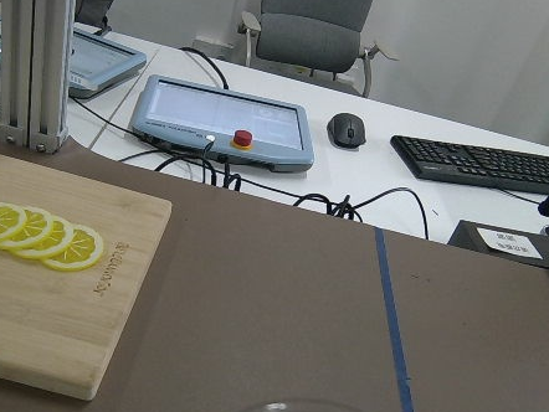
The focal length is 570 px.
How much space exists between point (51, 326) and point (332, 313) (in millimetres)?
249

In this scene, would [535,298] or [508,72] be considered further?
[508,72]

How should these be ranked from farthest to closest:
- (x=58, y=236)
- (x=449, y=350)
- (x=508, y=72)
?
(x=508, y=72) → (x=449, y=350) → (x=58, y=236)

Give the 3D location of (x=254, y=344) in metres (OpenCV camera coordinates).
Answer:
(-0.017, 0.115, 0.475)

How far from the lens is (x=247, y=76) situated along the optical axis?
1240 millimetres

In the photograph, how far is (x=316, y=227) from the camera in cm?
64.2

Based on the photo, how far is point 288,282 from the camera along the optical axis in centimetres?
55.3

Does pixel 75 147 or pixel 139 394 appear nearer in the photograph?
pixel 139 394

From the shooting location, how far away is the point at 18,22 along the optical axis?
534 millimetres

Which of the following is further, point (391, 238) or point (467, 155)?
point (467, 155)

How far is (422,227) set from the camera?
908mm

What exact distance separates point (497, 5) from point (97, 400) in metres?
2.455

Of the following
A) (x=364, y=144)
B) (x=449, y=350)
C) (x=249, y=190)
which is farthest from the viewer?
(x=364, y=144)

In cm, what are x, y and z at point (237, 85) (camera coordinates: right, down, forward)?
(-7.5, -24.8, 117.5)

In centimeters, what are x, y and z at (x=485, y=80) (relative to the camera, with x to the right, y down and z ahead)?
(91.8, -55.2, 257.0)

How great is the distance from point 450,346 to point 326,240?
6.56 inches

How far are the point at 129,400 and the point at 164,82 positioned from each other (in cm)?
73.5

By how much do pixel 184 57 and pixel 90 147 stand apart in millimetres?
454

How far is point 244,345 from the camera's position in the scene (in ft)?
1.548

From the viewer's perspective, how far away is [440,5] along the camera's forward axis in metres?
2.410

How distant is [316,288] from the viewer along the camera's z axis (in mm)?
557

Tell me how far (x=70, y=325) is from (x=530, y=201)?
930 mm

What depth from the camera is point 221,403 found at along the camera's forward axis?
41.9cm
